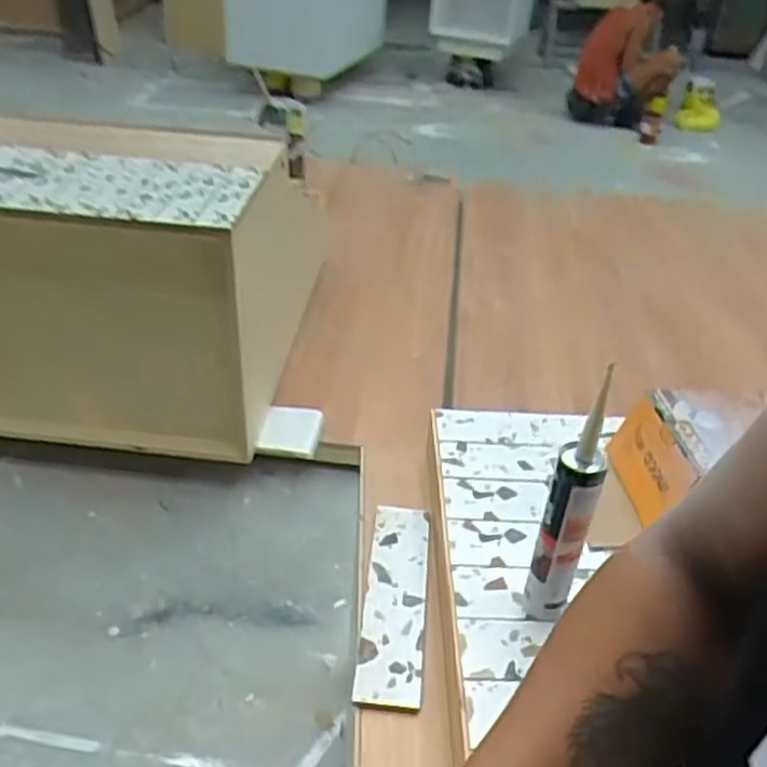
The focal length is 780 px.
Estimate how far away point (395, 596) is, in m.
0.94
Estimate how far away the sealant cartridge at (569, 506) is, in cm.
77.6
